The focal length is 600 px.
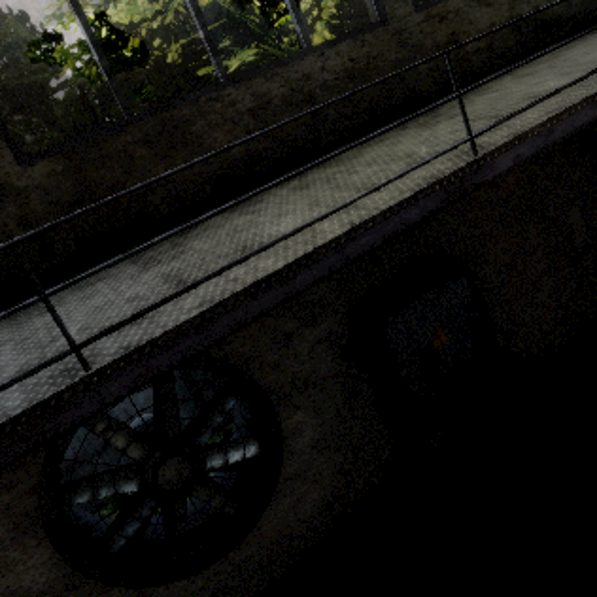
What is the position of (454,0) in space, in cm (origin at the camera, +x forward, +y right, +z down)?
(635, 172, -325)

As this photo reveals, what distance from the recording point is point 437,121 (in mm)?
5310

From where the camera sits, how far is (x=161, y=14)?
1077 cm

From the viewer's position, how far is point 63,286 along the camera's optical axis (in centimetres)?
279

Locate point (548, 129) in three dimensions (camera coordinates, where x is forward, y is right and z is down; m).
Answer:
(4.05, 1.77, -1.19)

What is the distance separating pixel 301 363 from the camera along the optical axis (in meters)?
6.25

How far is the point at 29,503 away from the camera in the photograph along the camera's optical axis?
533cm

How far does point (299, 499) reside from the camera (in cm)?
651

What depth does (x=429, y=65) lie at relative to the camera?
6.35 meters

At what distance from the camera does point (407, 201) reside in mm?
3496

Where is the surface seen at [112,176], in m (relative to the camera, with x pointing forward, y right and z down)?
(5.18, -1.51, -1.02)

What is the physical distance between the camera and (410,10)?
6138 millimetres

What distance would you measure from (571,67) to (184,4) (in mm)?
8380

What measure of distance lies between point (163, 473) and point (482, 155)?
3984 mm
